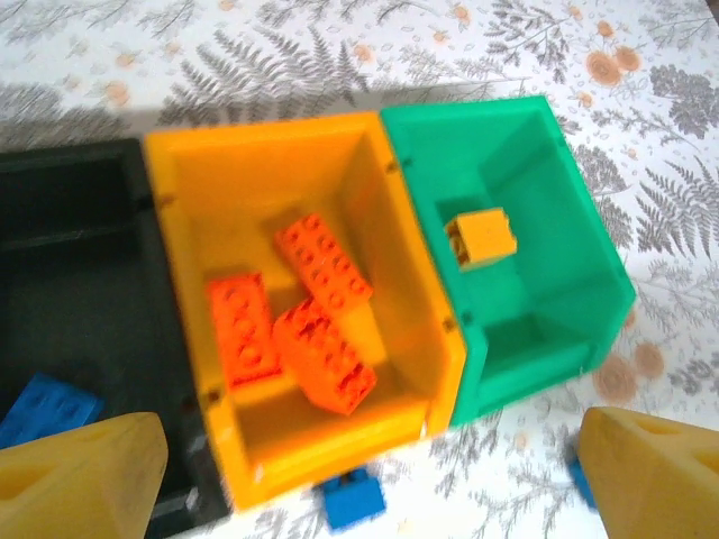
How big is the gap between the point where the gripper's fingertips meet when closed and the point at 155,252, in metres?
0.14

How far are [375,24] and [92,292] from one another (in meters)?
0.30

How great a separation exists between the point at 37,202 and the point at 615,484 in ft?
0.82

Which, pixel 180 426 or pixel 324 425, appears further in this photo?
pixel 324 425

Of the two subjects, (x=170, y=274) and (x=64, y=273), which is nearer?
(x=170, y=274)

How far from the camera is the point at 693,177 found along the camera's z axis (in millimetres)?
423

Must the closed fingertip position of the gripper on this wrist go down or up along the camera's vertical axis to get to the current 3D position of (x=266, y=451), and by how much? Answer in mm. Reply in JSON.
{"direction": "down", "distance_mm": 54}

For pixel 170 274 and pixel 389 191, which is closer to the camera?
pixel 170 274

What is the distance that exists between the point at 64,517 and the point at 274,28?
0.35 m

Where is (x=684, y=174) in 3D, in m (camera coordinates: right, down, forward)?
(0.312, -0.093, 0.420)

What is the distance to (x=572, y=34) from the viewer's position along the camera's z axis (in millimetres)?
434

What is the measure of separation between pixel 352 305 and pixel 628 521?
0.648ft

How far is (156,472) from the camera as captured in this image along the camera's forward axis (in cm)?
9.1

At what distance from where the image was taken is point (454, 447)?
0.28 m

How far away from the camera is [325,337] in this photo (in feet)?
0.81

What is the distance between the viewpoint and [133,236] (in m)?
0.26

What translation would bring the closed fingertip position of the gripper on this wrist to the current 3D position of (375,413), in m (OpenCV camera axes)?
(0.005, 0.043, 0.141)

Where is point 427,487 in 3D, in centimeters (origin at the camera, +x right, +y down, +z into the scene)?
(3.9, 13.3, 26.7)

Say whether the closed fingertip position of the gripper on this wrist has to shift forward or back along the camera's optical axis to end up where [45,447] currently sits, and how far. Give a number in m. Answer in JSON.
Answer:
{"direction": "back", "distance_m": 0.019}

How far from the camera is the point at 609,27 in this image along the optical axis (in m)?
0.45

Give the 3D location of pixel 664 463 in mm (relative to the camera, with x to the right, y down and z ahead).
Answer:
(48, 31, 69)

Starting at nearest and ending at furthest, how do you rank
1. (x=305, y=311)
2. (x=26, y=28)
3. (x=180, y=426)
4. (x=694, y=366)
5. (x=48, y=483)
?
(x=48, y=483)
(x=180, y=426)
(x=305, y=311)
(x=26, y=28)
(x=694, y=366)

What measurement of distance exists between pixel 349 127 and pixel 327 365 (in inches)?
5.03

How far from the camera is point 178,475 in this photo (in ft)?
0.75

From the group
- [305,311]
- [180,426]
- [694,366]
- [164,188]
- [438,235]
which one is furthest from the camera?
[694,366]

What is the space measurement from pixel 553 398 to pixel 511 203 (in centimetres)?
14.2

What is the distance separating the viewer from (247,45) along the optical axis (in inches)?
12.69
